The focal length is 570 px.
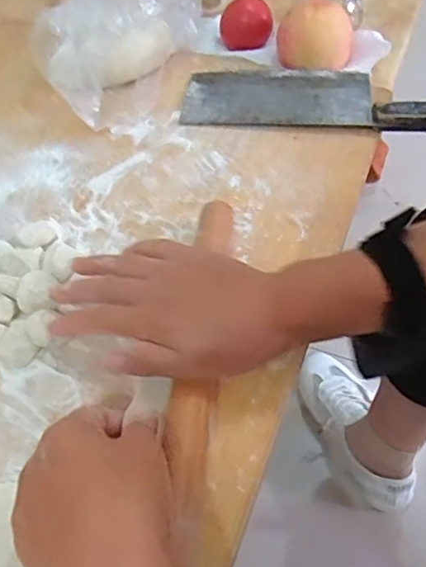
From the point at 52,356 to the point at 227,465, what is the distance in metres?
0.139

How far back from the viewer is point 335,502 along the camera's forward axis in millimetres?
809

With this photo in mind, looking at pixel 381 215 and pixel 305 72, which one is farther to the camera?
pixel 381 215

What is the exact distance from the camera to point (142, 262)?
1.267 ft

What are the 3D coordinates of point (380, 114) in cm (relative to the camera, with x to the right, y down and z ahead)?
(14.7, -14.9, 48.8)

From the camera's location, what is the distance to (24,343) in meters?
0.389

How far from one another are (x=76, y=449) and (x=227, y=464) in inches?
4.22

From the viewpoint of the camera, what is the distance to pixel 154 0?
47.6 cm

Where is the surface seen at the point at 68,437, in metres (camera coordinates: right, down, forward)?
(-0.070, 0.074, 0.281)

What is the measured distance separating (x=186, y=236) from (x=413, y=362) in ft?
0.871

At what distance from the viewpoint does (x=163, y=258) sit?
1.259 ft

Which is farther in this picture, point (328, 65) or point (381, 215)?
point (381, 215)

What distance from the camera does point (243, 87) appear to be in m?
0.541

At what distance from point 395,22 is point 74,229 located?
45.0 cm

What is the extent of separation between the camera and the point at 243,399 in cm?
36.9

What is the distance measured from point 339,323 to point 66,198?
0.265 metres

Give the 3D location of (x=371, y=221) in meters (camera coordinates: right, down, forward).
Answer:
(0.321, -0.128, 1.144)

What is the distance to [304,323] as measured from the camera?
0.330 meters

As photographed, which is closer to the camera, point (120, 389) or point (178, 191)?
point (120, 389)

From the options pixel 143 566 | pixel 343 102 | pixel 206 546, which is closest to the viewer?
pixel 143 566

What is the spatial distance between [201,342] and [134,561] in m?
0.125

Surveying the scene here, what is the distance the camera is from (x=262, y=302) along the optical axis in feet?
1.087

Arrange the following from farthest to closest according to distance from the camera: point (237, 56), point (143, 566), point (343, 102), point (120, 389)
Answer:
1. point (237, 56)
2. point (343, 102)
3. point (120, 389)
4. point (143, 566)
